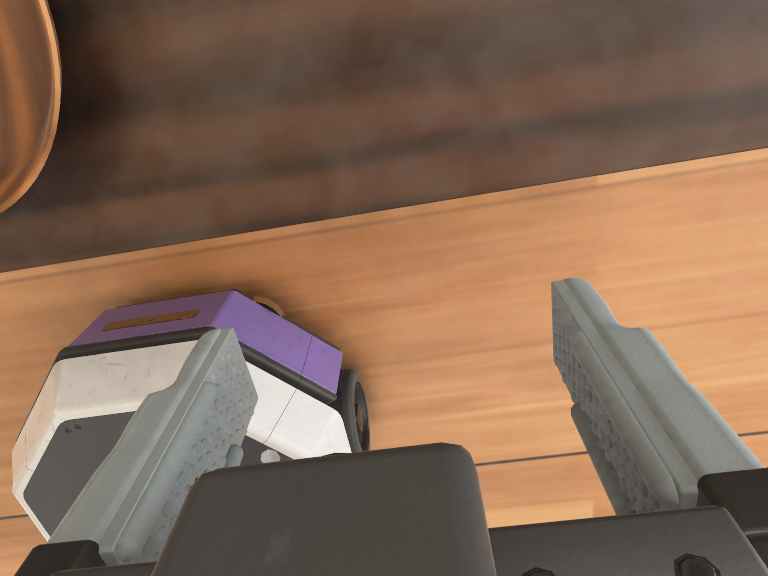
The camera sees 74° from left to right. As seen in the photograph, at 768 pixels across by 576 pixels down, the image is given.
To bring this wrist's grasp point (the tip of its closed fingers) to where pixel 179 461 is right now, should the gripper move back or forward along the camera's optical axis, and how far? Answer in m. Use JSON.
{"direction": "back", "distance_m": 0.048}

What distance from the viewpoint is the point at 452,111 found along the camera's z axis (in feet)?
1.000

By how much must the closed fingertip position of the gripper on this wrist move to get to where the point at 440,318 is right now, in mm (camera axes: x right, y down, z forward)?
(90, 34, 686)

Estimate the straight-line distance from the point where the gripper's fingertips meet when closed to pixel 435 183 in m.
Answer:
0.190

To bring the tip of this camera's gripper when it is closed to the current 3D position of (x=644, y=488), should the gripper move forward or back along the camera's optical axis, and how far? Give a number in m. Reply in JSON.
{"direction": "back", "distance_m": 0.063}

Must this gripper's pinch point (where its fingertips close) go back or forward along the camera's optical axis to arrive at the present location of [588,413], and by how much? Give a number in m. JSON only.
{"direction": "back", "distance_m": 0.033}

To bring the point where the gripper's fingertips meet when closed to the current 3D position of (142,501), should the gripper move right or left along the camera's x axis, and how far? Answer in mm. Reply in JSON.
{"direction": "left", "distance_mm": 50}

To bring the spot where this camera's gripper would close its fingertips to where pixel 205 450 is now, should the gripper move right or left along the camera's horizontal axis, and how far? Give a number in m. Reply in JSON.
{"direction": "left", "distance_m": 0.048}

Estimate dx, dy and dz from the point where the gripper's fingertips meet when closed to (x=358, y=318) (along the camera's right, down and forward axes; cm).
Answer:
(-4.6, 3.4, 69.0)

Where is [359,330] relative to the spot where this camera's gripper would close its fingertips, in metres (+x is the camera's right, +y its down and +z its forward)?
(-0.045, 0.055, 0.700)

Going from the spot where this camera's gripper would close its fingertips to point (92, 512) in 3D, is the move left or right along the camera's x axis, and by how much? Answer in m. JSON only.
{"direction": "left", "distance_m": 0.058}

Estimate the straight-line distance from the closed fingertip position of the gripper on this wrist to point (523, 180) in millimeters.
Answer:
205

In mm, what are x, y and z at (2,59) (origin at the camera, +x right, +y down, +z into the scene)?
(-216, -129, 288)

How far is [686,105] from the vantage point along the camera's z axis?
0.987 feet

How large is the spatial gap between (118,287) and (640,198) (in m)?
0.822

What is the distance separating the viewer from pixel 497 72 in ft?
0.967

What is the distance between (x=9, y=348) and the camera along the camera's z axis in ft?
2.914

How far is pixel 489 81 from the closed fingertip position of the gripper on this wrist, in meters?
0.204

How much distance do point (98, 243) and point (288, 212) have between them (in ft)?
0.441

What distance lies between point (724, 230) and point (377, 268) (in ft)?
1.726
